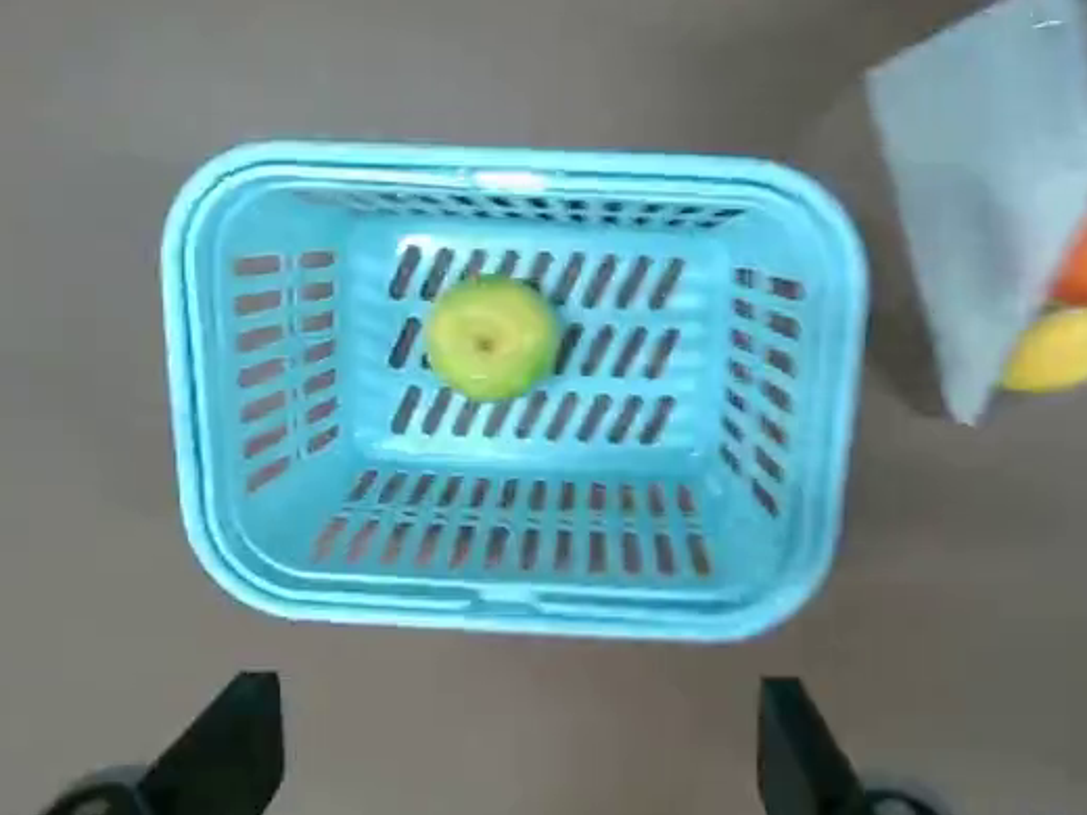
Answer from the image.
[request] Determine whether the light blue basket is wider than 80 centimeters. (yes/no)
[reply] no
